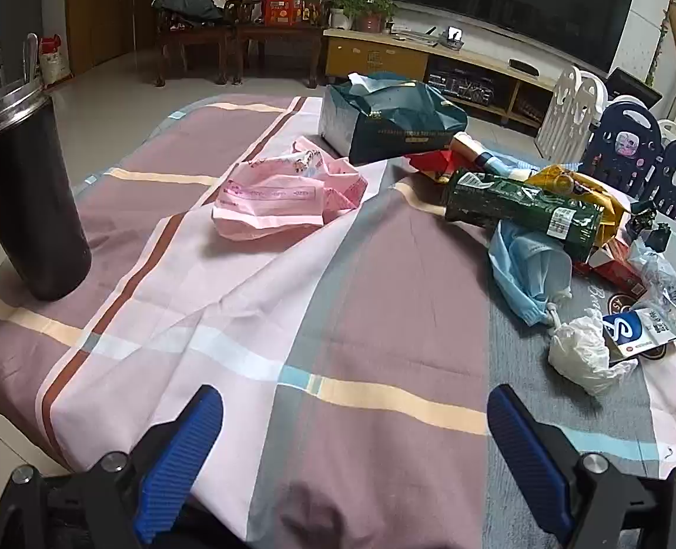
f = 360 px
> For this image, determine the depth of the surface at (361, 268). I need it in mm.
approx. 267 mm
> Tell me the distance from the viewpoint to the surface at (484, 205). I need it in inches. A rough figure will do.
approx. 11 in
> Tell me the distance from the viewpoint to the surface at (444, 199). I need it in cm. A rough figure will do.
approx. 32 cm
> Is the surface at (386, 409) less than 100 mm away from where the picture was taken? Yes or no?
no
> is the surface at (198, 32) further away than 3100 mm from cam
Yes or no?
no
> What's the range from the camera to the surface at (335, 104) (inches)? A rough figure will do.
approx. 15 in
